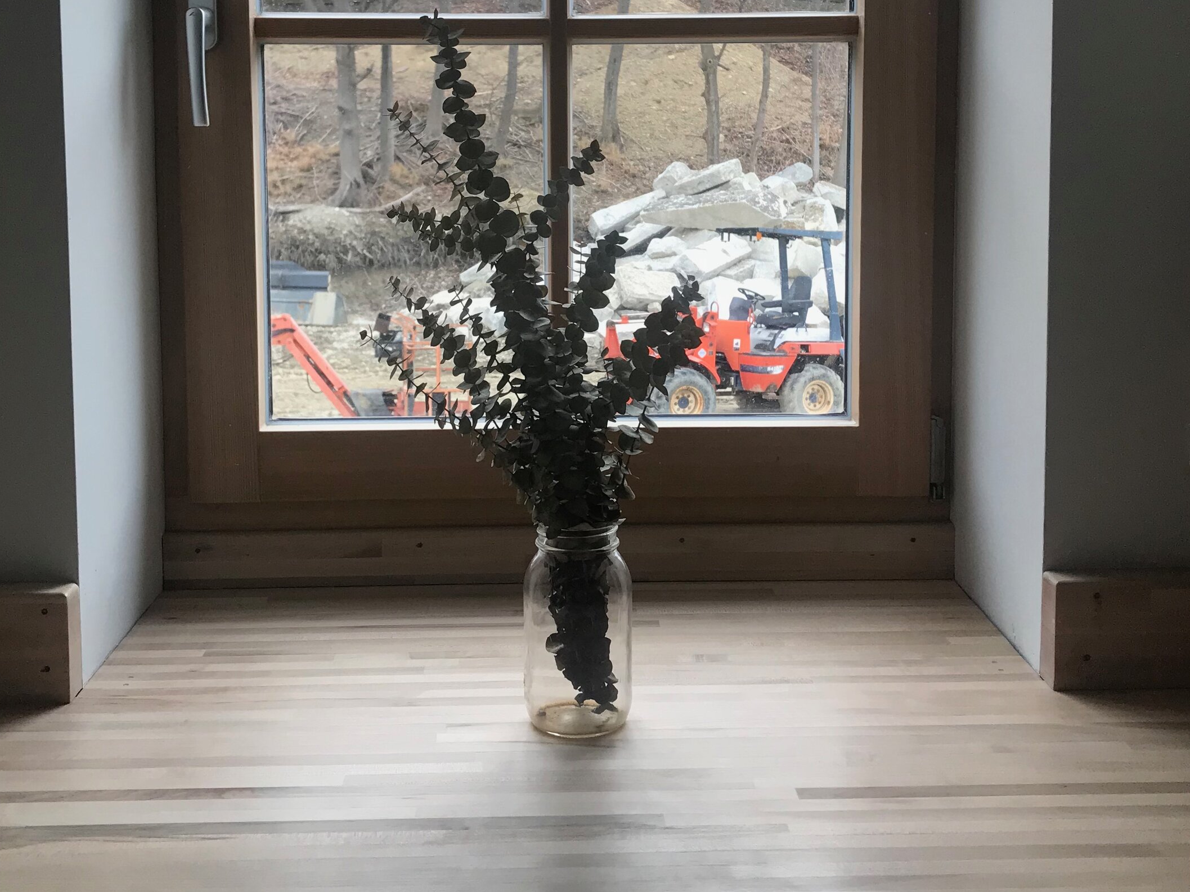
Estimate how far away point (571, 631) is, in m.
1.186
